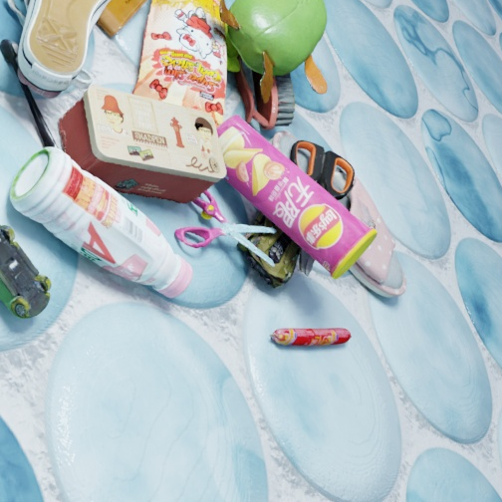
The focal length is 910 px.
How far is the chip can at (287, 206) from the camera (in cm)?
104.2
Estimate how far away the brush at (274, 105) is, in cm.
122.8
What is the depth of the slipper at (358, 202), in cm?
121.0
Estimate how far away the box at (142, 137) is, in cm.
95.8
